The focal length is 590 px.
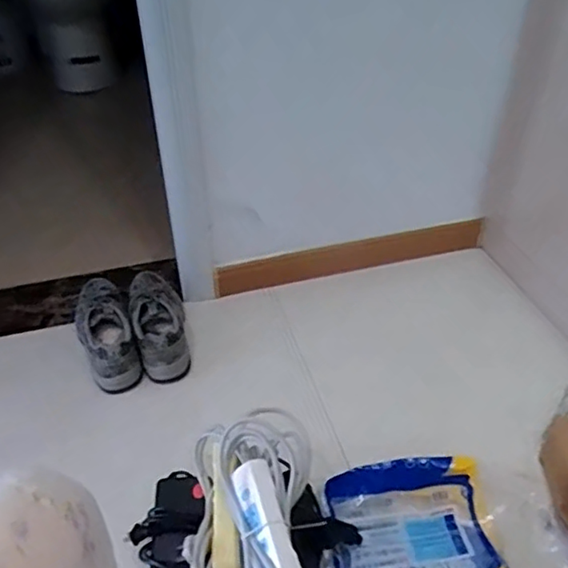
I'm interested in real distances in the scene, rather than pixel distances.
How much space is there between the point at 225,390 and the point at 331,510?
330 mm

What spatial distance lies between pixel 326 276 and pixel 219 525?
704mm

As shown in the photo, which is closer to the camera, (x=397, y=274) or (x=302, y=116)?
(x=302, y=116)

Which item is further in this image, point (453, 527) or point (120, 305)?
point (120, 305)

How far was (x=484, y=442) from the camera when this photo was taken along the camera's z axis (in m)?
1.110

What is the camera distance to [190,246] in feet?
4.068

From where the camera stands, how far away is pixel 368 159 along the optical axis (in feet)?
4.166

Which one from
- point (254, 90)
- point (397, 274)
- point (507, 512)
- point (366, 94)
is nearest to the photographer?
point (507, 512)

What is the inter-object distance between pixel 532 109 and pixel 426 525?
0.777 meters

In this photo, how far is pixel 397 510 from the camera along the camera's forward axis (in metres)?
0.867

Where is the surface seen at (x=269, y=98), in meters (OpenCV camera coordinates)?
(-0.028, -0.353, 1.118)

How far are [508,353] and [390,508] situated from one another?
487mm

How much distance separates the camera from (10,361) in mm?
1215

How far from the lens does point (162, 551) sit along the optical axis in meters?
0.787

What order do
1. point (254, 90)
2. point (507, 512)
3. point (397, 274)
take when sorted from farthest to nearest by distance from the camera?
point (397, 274)
point (254, 90)
point (507, 512)

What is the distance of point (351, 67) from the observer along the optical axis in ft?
3.834

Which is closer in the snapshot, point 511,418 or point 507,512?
point 507,512

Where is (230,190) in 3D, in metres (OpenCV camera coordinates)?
(-0.108, -0.190, 1.191)

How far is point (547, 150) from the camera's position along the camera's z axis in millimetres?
1107

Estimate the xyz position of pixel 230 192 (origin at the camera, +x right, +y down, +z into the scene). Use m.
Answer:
(-0.108, -0.186, 1.195)

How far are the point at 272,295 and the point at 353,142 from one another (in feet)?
1.234

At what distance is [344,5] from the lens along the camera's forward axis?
1.087 m

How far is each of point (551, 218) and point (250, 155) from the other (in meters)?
0.605
